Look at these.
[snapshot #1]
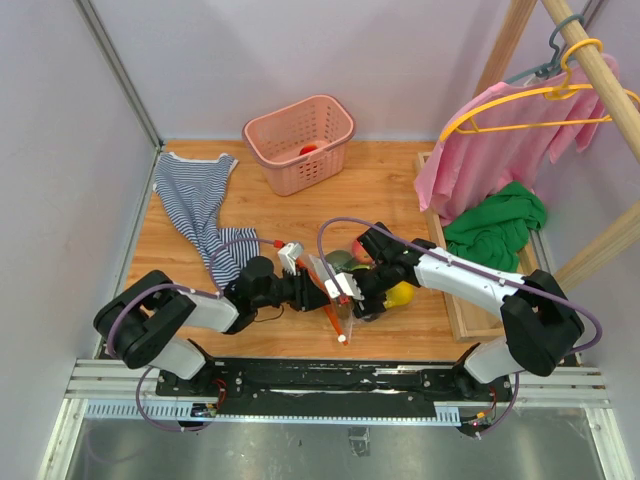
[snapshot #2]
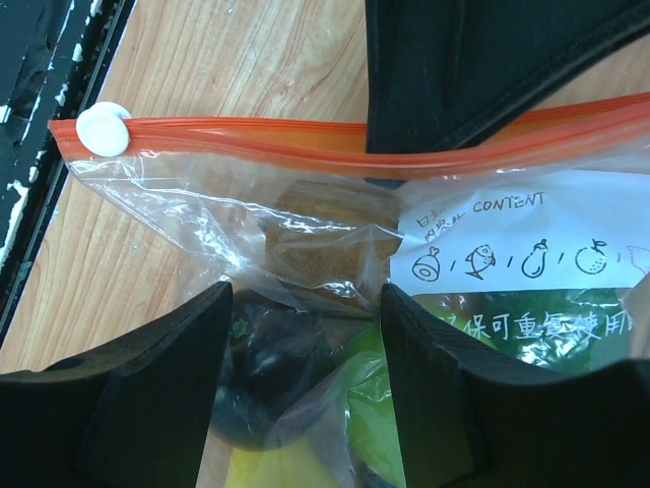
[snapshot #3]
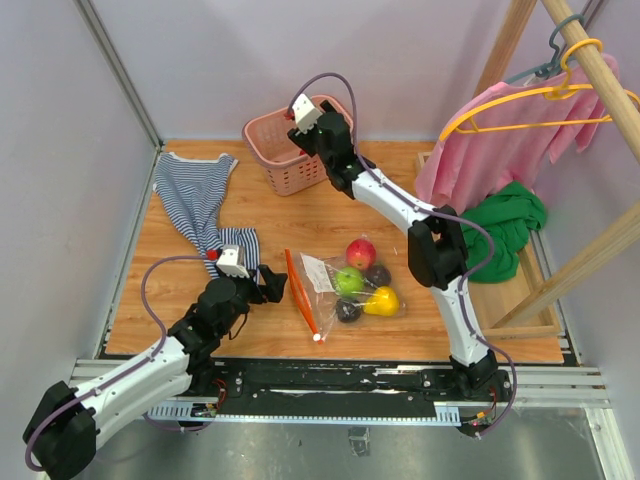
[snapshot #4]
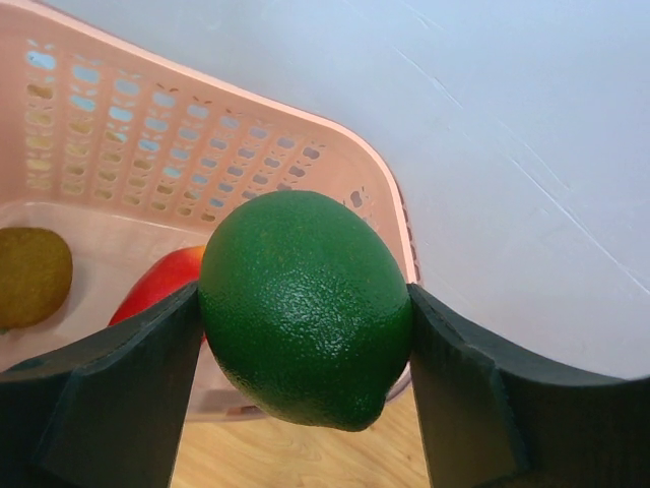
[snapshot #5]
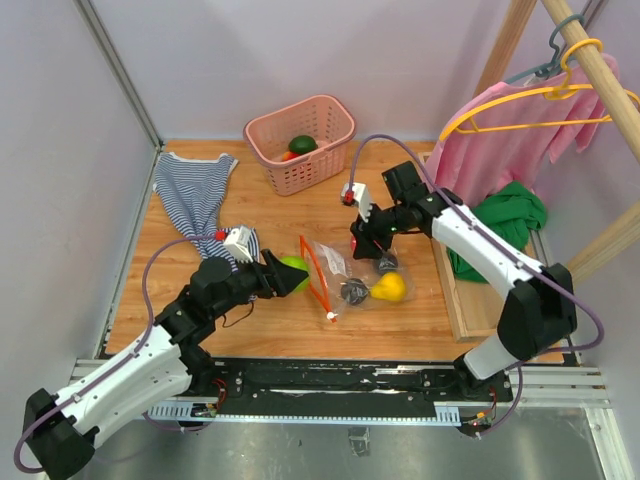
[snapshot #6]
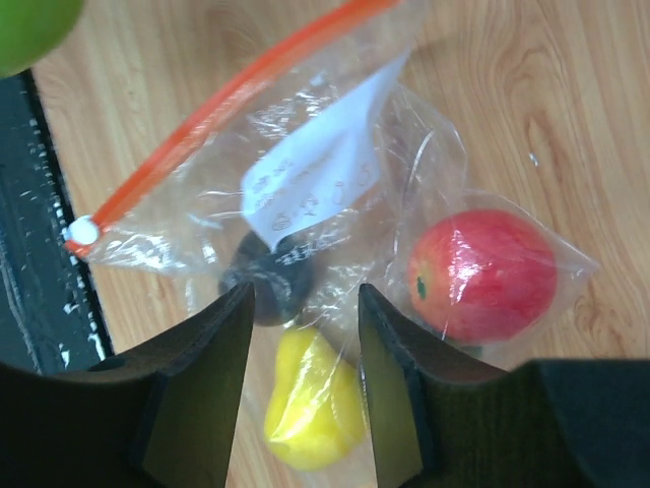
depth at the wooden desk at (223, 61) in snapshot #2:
7.1 inches
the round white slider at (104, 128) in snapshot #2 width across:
0.6 inches
